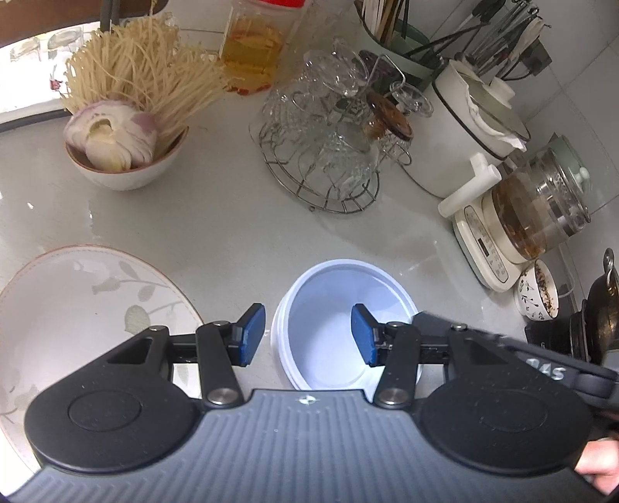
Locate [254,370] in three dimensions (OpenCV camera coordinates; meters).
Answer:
(-0.046, 0.107, 0.226)

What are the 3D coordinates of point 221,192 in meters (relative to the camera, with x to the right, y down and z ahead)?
(-0.090, -0.053, 0.289)

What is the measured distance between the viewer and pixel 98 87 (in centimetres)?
17.1

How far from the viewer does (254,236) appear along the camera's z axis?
0.283m

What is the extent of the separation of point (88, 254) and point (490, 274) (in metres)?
0.487

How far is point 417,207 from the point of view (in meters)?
0.420

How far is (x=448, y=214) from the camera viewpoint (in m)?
0.404

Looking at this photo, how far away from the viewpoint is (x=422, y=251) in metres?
0.382

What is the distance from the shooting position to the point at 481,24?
1.169 ft

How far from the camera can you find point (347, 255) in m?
0.322

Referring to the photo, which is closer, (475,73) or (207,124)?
(207,124)

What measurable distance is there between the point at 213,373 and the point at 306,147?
9.73 inches

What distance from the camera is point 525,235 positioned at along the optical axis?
1.253 ft

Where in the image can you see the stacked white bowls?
(341, 321)

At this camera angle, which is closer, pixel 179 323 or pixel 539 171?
pixel 179 323

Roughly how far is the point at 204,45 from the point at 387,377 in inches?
19.81

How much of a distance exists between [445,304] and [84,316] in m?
0.404

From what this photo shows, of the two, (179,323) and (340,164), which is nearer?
(179,323)
